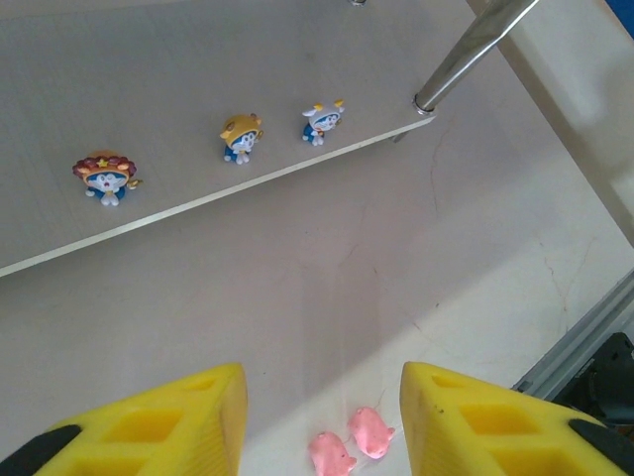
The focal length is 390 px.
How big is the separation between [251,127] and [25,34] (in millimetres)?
199

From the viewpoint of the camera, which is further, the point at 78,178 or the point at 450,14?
the point at 450,14

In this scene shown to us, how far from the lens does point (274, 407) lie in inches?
13.77

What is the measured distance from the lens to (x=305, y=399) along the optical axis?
36.1 centimetres

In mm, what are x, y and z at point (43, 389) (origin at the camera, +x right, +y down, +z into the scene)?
(-210, 116, 295)

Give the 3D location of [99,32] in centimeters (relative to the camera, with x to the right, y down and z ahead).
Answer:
(-19.1, -18.0, 33.8)

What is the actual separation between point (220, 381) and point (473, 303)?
17.34 inches

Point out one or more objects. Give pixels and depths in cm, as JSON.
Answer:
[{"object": "slim metal leg", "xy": [474, 53], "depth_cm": 37.6}]

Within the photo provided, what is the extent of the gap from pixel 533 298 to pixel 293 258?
32.6 centimetres

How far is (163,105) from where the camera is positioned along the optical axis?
0.337 m

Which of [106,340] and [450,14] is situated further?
[450,14]

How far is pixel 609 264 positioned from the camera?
22.83 inches

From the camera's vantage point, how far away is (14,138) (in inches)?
11.25

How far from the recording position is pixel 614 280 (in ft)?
1.876

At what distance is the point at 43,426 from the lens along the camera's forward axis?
0.286 m

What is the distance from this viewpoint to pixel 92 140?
30.5 centimetres

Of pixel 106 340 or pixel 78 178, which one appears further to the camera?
pixel 106 340

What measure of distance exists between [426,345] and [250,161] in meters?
0.270
